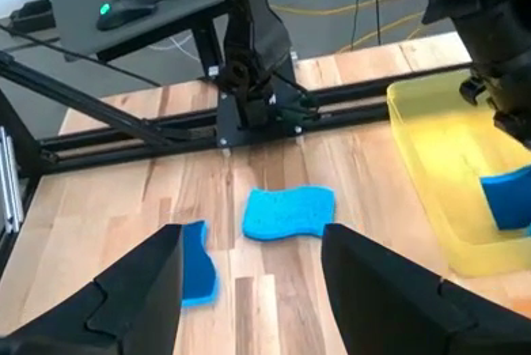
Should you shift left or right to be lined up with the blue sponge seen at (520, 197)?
I'd say right.
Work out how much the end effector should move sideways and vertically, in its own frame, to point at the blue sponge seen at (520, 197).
It's 286 mm to the right and 123 mm down.
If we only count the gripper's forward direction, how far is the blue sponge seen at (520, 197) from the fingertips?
296 mm in the pointing direction.
